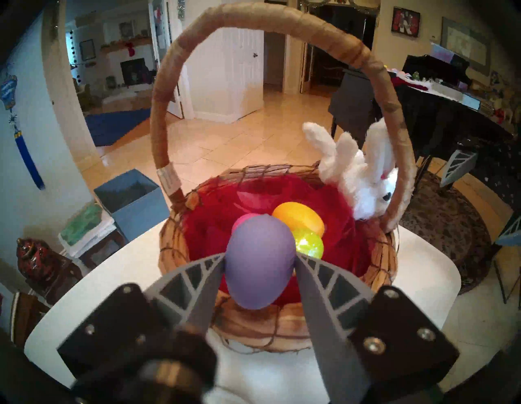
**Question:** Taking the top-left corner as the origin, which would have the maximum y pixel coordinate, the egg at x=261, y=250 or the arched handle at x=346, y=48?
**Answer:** the egg

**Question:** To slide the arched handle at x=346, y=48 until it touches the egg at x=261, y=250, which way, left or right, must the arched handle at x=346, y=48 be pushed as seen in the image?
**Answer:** left

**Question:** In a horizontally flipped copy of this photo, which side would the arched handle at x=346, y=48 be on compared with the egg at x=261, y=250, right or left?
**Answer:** left

